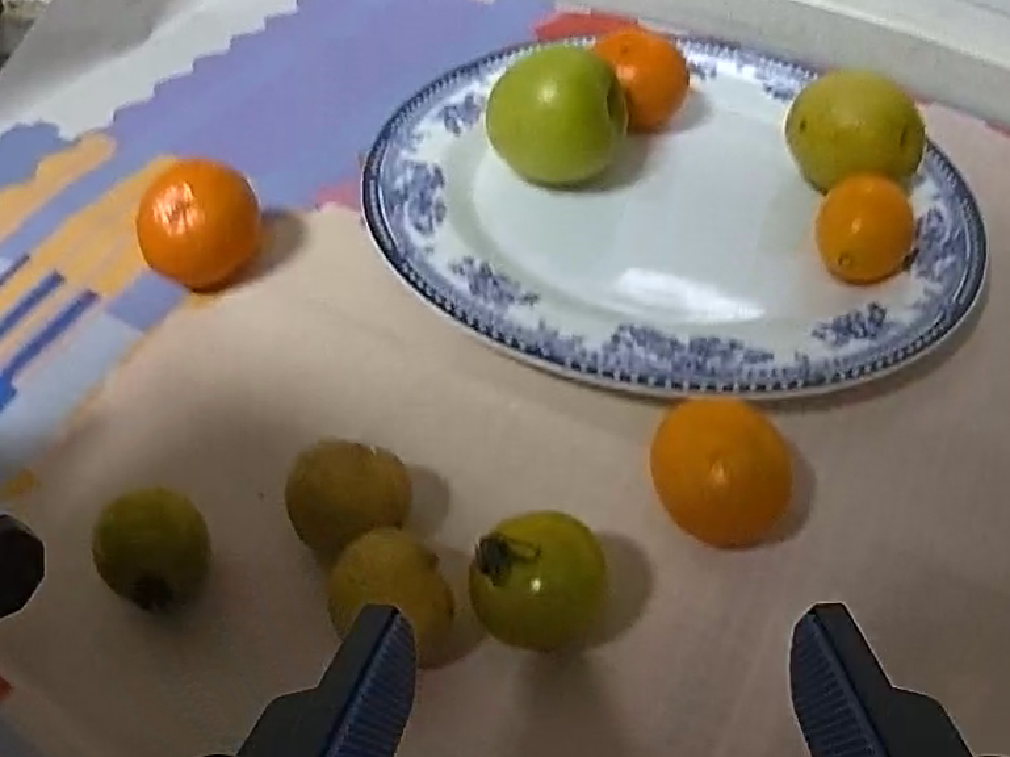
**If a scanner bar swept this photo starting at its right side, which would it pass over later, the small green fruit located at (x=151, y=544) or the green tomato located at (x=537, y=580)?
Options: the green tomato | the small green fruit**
the small green fruit

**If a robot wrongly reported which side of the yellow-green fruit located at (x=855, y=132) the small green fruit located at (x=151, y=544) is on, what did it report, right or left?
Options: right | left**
right

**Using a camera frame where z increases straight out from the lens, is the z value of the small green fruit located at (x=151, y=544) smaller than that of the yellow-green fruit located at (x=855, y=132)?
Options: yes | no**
yes

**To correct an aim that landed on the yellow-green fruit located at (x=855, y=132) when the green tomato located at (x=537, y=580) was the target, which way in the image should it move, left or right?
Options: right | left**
left

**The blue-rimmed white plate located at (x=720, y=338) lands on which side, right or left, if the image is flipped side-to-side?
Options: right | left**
left

